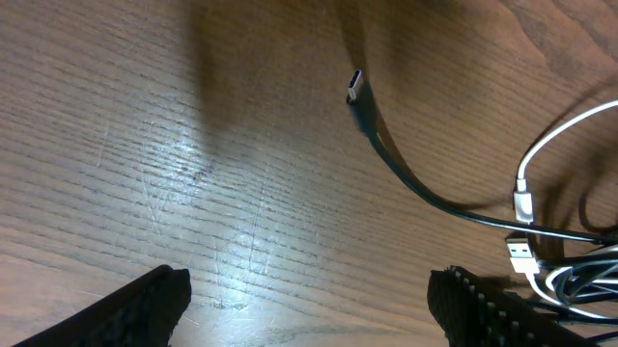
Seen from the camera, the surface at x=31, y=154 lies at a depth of 0.135m.
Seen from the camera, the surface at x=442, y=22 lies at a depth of 0.142m.
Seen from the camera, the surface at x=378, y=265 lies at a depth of 0.189m.
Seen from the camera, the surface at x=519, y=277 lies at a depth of 0.213m.
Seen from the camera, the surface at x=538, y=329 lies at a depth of 0.061m.
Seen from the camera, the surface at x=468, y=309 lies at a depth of 0.083m.
